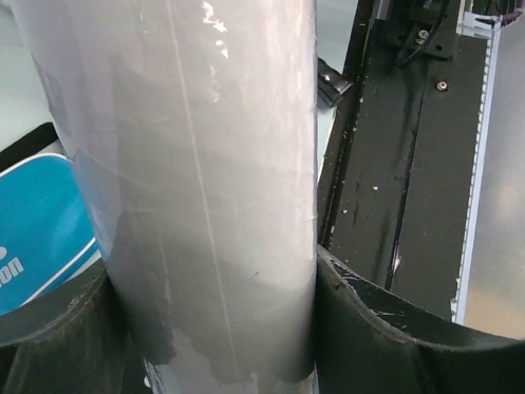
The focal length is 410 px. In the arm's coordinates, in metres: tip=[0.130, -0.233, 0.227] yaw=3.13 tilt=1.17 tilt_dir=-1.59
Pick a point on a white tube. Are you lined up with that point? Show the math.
White tube: pixel (174, 53)
Spot straight below the gripper: (223, 252)
Offset right in the picture: about -0.008 m
Offset up in the picture: about 0.020 m
Picture right, in the arm's axes = (cos(yaw), sin(yaw)) = (cos(3.13), sin(3.13)) = (-1.000, 0.012)
Picture up, in the arm's axes = (-sin(yaw), cos(yaw)) = (-0.012, -1.000)
Move = offset right * picture right + offset up * picture up = -0.008 * (-1.000, 0.012) + 0.020 * (-0.012, -1.000) = (0.008, -0.020) m
Target = tip + move = (0.130, -0.233) + (0.008, -0.020) = (0.138, -0.253) m
Distance to move = sqrt(0.008^2 + (-0.020)^2) = 0.022 m
Lined up (within 0.02 m)? 0.022 >= 0.02, so no
